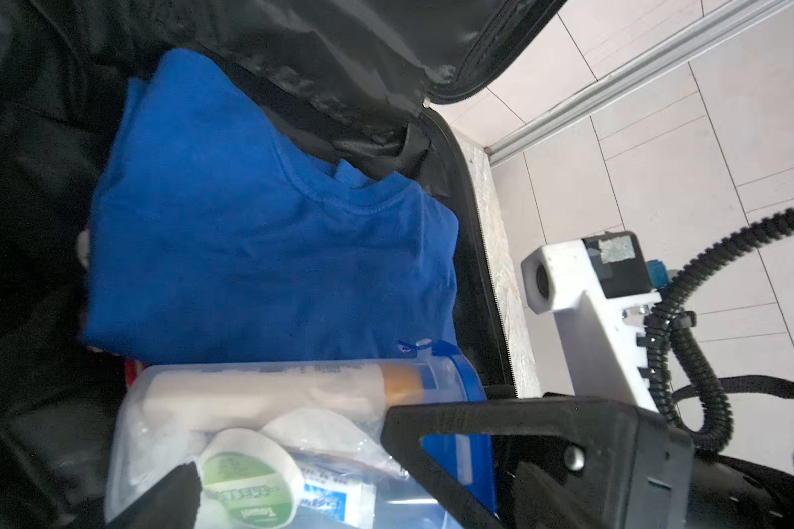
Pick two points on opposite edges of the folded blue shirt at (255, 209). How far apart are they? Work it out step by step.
Physical size ≈ 27.4 cm
Endpoints: (92, 205), (454, 215)
Size in pixels = √((454 - 92)² + (215 - 205)²) = 362 px
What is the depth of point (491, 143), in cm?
74.8
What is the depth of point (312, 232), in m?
0.250
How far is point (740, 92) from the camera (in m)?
0.491
